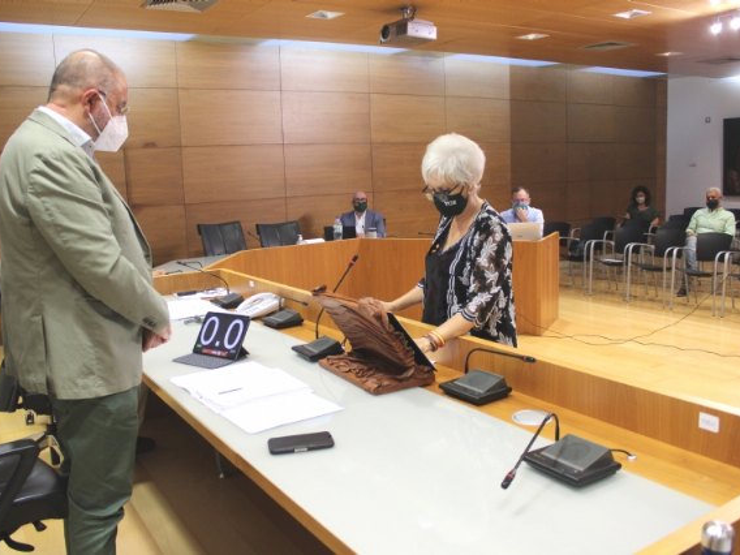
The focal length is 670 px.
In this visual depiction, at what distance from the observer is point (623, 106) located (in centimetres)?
1144

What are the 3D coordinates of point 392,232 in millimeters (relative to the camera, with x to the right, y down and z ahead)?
(305, -601, 8990)

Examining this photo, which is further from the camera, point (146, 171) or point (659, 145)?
point (659, 145)

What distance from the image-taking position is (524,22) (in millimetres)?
6692

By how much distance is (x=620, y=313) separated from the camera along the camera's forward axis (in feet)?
21.8

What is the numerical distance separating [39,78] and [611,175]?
874cm

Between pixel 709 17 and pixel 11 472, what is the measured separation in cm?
725

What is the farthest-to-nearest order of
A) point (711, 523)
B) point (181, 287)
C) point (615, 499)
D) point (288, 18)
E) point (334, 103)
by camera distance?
point (334, 103)
point (288, 18)
point (181, 287)
point (615, 499)
point (711, 523)

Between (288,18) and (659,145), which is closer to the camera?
(288,18)

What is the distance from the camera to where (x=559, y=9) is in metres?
6.14

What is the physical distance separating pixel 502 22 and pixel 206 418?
586 cm

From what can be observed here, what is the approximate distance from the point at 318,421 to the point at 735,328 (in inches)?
207

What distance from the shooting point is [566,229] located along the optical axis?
8.98 meters

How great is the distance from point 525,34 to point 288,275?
148 inches

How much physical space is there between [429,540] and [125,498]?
950 mm

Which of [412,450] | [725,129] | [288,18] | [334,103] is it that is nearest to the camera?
[412,450]

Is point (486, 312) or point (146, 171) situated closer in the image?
point (486, 312)

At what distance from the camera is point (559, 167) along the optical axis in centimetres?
1064

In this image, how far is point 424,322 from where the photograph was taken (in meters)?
2.53

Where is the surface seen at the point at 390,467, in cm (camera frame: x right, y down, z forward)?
(5, 42, 150)

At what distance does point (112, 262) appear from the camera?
5.15 feet

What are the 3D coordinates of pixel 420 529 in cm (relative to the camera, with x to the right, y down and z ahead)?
(9, 46, 122)

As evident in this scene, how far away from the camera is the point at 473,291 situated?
220cm
